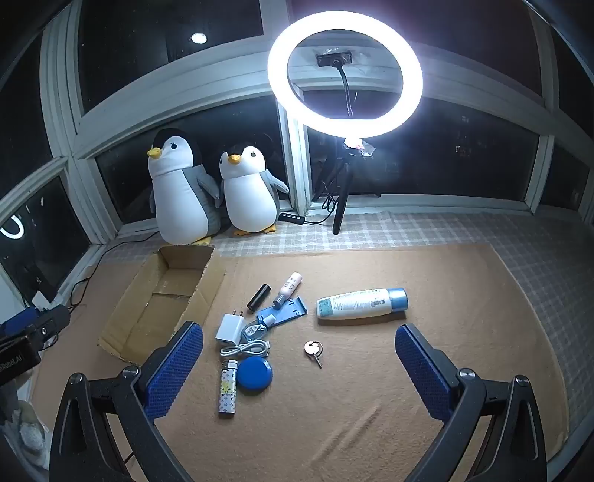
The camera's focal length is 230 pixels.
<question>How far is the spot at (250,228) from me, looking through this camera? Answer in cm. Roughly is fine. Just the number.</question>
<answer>53</answer>
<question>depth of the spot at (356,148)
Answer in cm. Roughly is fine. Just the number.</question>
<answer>42</answer>
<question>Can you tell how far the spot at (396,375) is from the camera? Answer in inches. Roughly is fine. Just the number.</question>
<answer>10</answer>
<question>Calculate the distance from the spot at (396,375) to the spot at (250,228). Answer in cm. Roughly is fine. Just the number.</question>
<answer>43</answer>
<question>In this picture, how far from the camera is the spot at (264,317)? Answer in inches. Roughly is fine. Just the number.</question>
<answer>14</answer>
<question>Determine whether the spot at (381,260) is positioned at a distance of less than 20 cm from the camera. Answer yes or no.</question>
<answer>no</answer>
